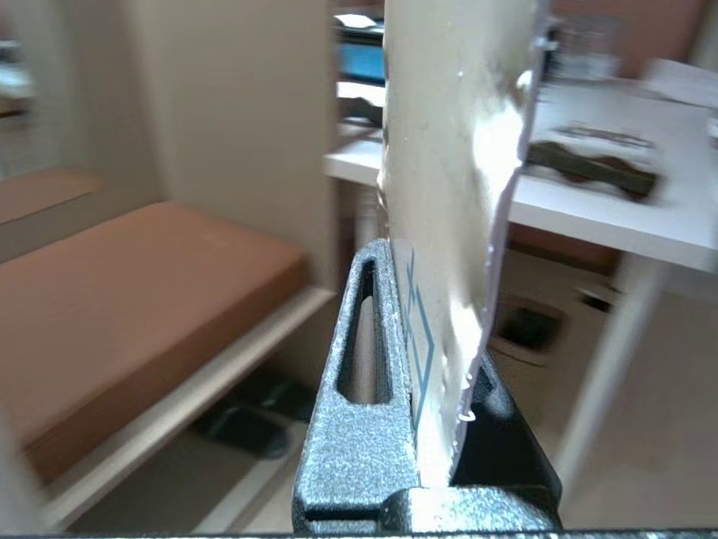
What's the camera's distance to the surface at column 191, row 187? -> Looks like 106.6 centimeters.
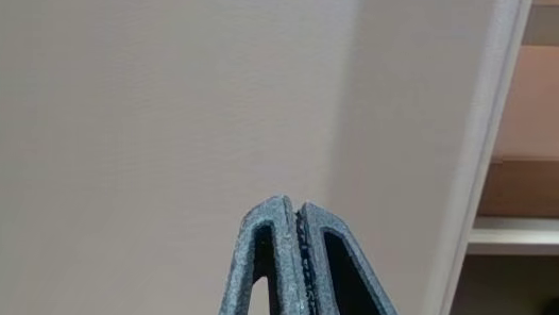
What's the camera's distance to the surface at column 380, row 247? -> Looks like 58.8 centimeters.
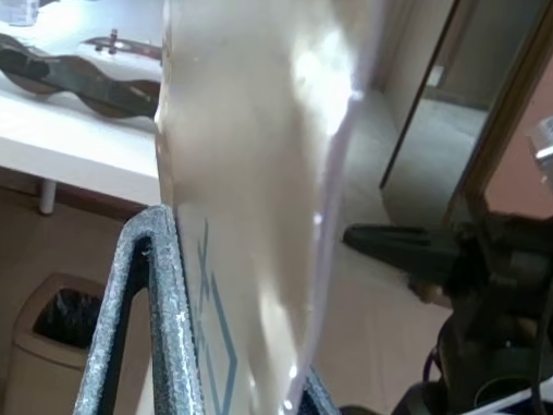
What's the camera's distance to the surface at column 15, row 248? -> Looks like 168.9 centimeters.
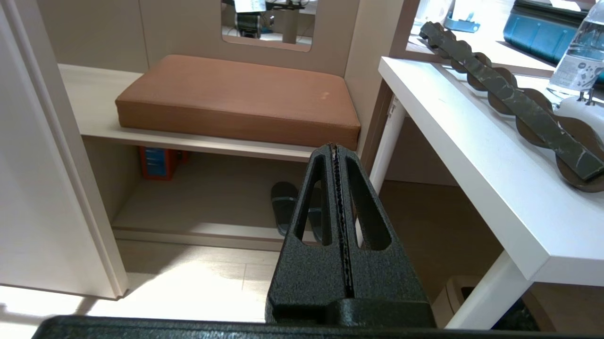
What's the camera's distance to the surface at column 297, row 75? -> Looks like 109.0 centimeters.
